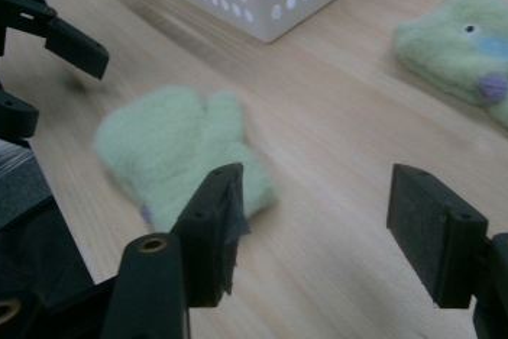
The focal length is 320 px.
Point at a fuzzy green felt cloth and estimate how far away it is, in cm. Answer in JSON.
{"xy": [171, 136], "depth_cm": 16.8}
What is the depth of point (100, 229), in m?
0.172
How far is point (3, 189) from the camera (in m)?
1.011
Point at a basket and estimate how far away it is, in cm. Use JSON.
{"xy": [264, 13], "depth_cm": 21.9}
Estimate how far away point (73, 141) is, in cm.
21.5
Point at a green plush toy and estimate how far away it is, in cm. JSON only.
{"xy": [476, 45], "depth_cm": 18.1}
